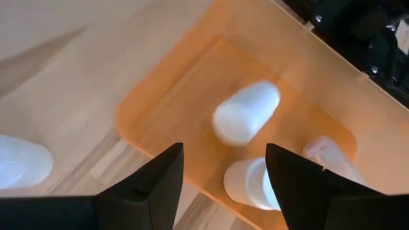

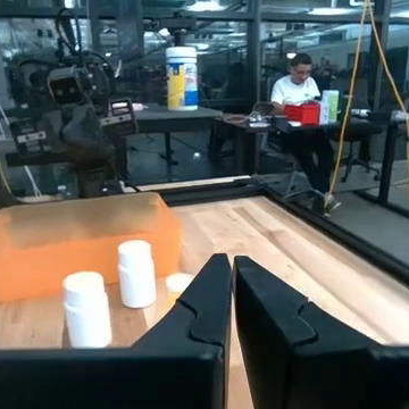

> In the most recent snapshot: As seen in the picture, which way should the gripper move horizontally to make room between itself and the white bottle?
right
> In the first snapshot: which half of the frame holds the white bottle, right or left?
left
